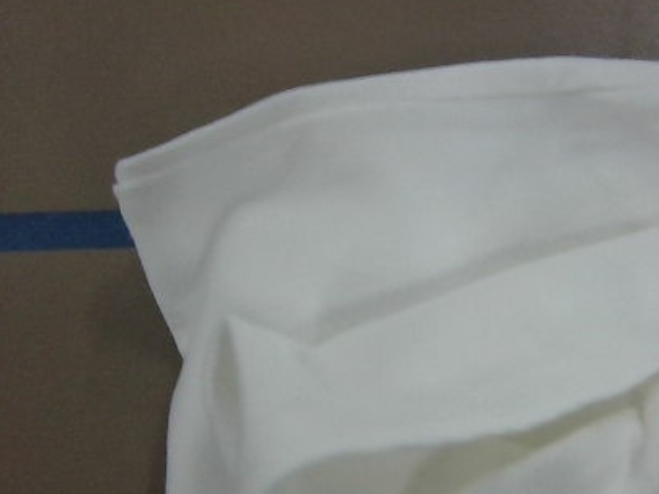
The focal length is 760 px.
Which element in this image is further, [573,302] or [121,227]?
[121,227]

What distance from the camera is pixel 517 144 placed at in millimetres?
189

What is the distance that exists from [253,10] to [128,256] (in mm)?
75

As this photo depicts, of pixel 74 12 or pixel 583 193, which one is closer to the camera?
pixel 583 193

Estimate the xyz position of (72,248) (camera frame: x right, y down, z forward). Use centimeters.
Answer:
(-6.4, 0.1, 19.8)

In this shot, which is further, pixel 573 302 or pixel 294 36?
pixel 294 36

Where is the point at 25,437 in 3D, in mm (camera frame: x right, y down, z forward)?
(-72, 46, 186)

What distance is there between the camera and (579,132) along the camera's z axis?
0.19 metres

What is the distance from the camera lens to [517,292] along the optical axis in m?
0.18

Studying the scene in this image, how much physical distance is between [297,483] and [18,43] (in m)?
0.14

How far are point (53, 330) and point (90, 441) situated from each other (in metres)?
0.03

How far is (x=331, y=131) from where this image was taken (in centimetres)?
18.9

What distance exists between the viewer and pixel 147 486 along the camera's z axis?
180 mm

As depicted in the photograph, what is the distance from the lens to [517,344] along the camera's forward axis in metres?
0.17

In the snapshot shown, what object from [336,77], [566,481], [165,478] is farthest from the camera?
[336,77]

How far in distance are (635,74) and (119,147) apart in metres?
0.13

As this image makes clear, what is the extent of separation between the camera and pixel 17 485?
0.18 m

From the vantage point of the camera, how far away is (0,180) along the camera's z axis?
0.20 meters

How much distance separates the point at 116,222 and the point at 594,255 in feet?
0.39

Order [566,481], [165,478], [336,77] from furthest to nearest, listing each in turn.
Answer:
[336,77]
[165,478]
[566,481]

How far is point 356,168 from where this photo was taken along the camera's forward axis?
18.7 cm

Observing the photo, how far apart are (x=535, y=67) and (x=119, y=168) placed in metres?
0.11

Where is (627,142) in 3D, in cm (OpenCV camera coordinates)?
(7.4, -2.6, 18.5)
